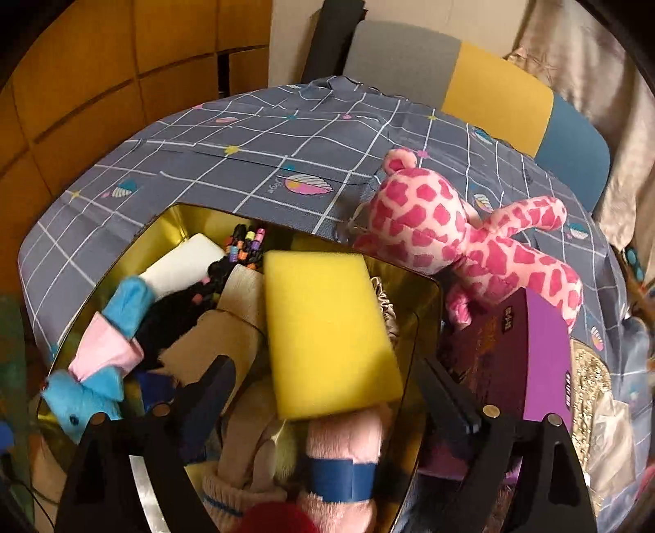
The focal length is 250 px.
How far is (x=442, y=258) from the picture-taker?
0.190 m

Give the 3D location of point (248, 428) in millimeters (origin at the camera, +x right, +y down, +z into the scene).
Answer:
(-45, 82, 125)

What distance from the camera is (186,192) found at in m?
0.302

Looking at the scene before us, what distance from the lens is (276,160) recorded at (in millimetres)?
353

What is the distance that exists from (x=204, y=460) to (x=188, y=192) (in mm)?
329

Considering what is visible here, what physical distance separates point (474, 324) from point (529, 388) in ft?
0.234

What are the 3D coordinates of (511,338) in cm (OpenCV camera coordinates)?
(9.4, 2.6, 10.0)

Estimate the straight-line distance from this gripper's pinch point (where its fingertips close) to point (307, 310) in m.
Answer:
0.027

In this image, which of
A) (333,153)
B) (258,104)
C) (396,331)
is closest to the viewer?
(396,331)

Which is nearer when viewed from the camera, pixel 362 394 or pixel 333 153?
pixel 362 394

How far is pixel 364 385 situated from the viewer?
0.123 m

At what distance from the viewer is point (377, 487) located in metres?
0.122

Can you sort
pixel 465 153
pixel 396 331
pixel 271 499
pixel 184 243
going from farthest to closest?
pixel 465 153 → pixel 184 243 → pixel 396 331 → pixel 271 499

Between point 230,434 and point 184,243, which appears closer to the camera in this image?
point 230,434

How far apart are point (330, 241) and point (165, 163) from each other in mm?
376

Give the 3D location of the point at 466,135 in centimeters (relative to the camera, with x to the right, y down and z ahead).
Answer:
(36.1, -38.7, 48.5)

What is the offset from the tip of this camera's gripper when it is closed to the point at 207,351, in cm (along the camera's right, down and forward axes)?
(-7.1, 0.2, 0.6)

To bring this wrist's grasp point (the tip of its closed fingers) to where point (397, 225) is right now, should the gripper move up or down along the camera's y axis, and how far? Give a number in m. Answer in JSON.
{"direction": "up", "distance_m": 0.085}

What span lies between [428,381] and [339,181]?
0.302 m

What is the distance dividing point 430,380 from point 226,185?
1.115 ft

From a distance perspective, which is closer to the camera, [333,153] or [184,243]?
[184,243]

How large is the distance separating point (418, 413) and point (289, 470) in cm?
10.0

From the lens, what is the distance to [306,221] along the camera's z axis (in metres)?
0.283

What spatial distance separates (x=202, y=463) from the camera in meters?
0.118

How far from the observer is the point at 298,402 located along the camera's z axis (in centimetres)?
11.3

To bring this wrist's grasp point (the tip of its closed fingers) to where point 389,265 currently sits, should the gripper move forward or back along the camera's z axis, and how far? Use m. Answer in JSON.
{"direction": "forward", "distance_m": 0.066}

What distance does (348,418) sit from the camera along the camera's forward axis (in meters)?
0.136
